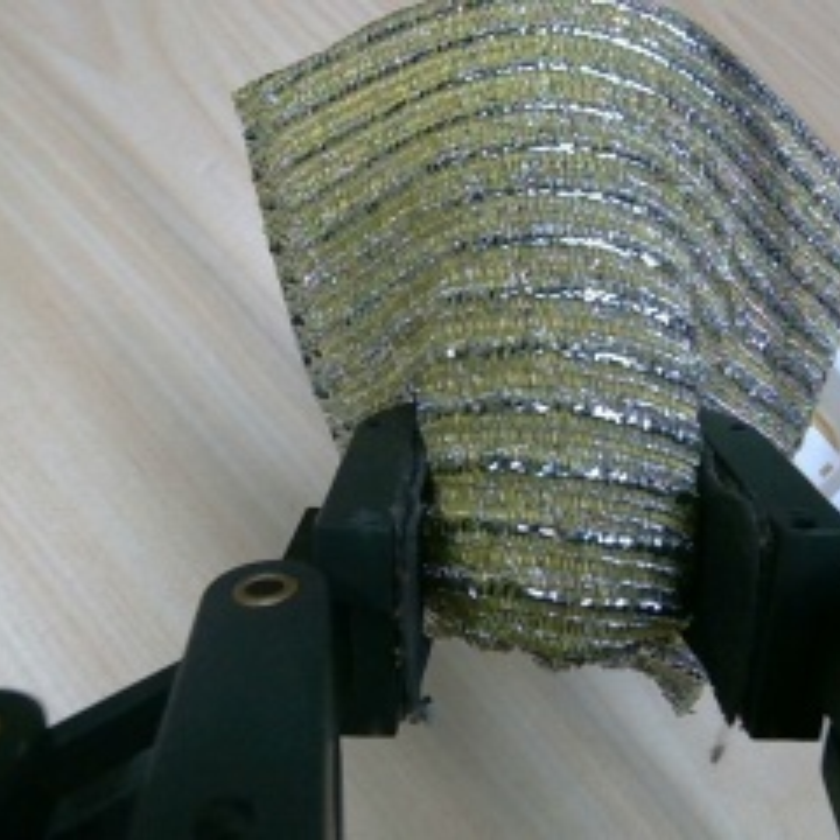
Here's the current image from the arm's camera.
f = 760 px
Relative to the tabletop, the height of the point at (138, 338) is 0.0 centimeters.
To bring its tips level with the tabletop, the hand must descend 7.7 centimeters.
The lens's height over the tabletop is 18.0 centimeters.
